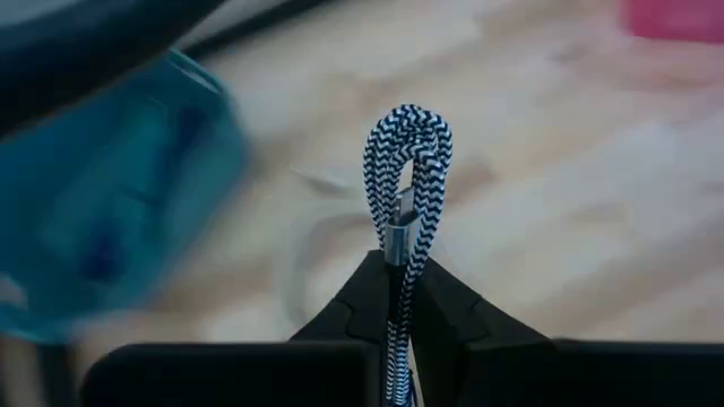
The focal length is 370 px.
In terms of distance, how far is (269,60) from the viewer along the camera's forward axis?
1.129 feet

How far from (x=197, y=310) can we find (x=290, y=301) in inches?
3.01

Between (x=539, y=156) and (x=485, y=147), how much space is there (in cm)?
4.4

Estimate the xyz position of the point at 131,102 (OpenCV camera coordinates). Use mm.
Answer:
(-199, -90, 311)

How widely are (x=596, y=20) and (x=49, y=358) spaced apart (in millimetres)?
547

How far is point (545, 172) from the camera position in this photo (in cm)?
30.4

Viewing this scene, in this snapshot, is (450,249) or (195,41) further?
(195,41)

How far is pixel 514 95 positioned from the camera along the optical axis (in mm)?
321

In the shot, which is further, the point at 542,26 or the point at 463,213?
the point at 542,26

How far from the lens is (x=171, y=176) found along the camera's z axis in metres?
0.305

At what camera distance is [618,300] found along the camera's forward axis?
0.909ft

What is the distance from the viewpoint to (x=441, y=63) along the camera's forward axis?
0.333 metres

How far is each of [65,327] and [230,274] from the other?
10.8 cm

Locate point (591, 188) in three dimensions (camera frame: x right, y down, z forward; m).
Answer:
(0.186, -0.016, 0.298)

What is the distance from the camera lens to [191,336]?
0.291m

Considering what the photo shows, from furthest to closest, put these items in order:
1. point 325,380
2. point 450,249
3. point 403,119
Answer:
point 450,249 > point 403,119 > point 325,380

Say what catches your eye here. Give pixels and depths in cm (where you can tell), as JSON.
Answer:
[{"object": "black-and-white braided USB cable", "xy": [407, 155]}, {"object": "metal plug", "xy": [398, 244], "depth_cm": 9.0}]

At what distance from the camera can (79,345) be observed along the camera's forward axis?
0.294m
